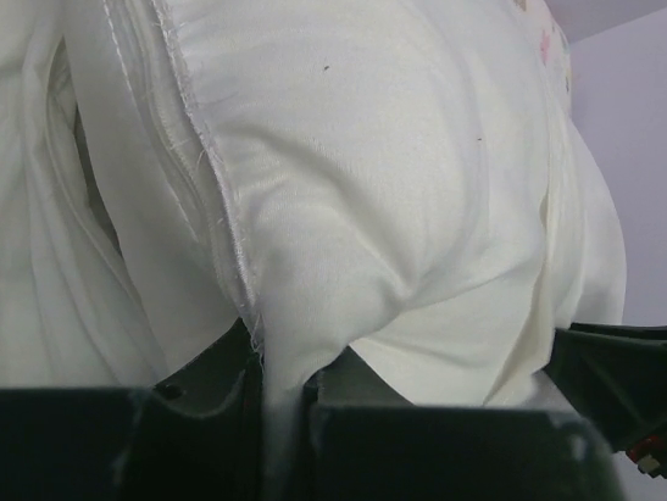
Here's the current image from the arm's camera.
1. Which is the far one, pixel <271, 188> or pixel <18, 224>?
Pixel <18, 224>.
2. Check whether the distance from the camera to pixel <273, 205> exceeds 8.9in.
No.
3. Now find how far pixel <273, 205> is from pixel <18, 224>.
Approx. 7.5in.
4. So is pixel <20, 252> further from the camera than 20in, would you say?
No.
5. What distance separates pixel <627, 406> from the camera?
Approx. 10.2in.
